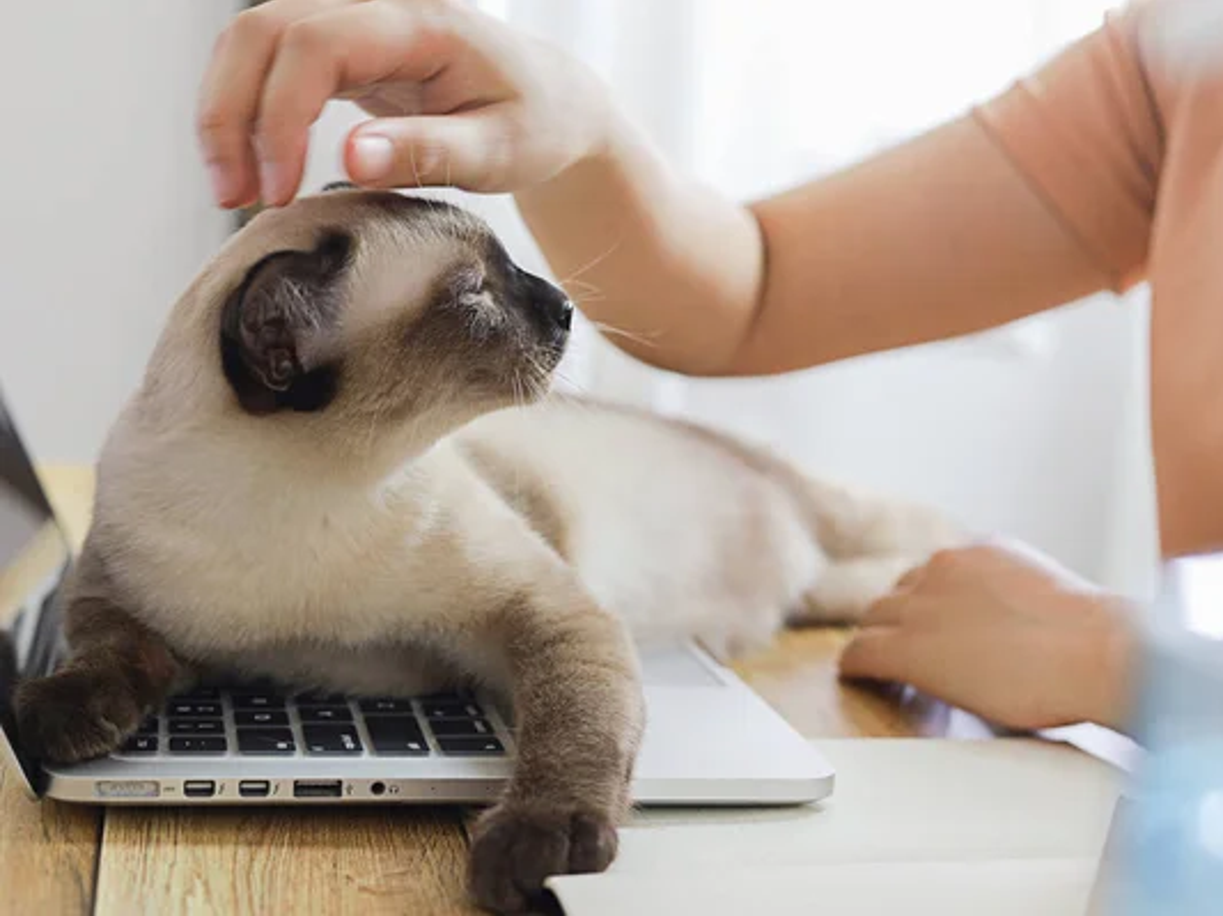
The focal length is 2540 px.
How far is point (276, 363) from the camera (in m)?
0.796
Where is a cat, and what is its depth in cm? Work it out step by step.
Pixel: (430, 519)
Endpoints: (99, 458), (877, 595)
Size in the image = sqrt((877 - 99)^2 + (595 - 458)^2) = 790 px
Physical size ≈ 25.9 cm
Depth = focal length * physical size / size in the image = 2540 * 25.9 / 790 = 83.3 cm
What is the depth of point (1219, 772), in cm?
48.9
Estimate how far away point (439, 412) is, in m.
0.845
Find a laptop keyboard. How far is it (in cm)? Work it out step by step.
Pixel: (313, 728)
Endpoints: (143, 724), (492, 728)
Size in the image = sqrt((492 - 143)^2 + (728 - 724)^2) = 349 px
Physical size ≈ 10.3 cm
Depth = focal length * physical size / size in the image = 2540 * 10.3 / 349 = 75.0 cm
